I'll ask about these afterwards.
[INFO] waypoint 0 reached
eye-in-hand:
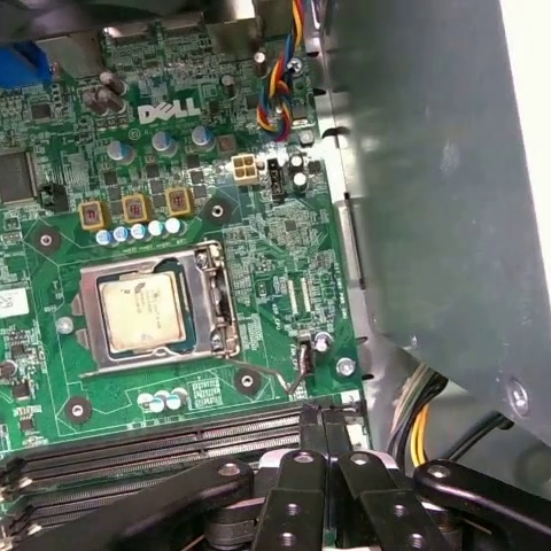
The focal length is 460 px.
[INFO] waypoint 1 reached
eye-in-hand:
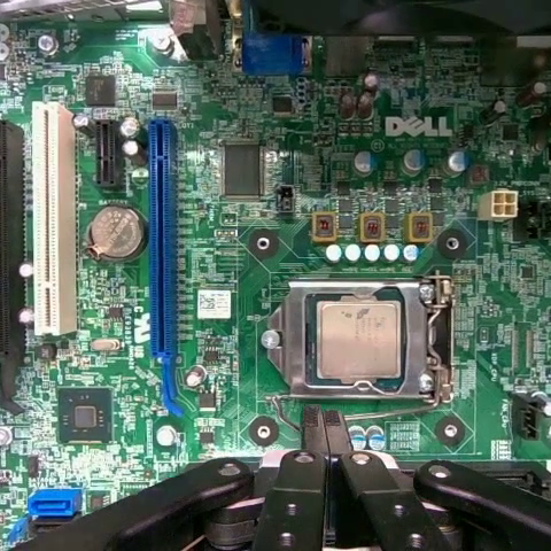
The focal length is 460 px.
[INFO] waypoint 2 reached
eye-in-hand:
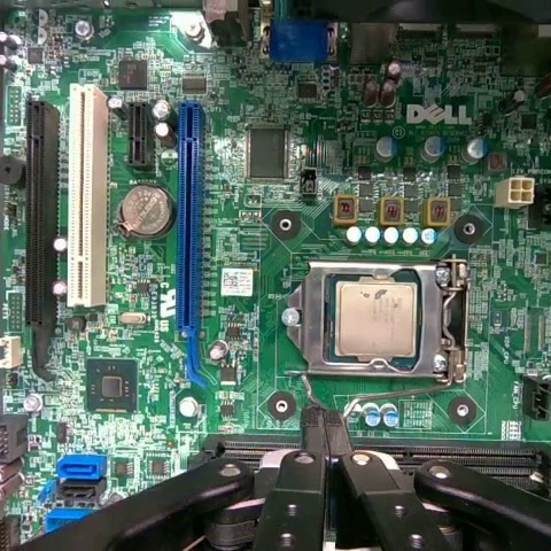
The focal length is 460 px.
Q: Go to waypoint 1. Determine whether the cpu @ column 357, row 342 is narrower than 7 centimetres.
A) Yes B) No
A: A
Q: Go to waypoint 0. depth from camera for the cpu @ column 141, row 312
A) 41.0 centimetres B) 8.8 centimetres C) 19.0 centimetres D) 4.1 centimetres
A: C
